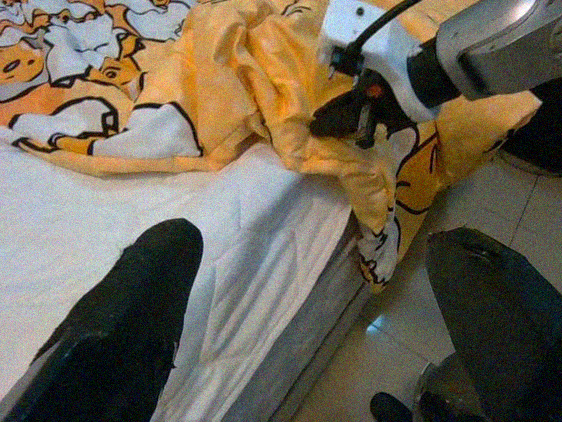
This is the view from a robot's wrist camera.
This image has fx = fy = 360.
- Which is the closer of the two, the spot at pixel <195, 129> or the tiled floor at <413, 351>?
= spot at pixel <195, 129>
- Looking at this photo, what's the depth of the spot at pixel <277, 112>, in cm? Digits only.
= 33.1
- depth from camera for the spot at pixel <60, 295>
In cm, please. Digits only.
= 28.7
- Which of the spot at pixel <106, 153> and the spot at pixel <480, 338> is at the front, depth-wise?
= spot at pixel <480, 338>
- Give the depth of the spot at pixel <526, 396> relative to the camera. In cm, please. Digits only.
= 6.2
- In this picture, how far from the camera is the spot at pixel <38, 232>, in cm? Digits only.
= 32.4
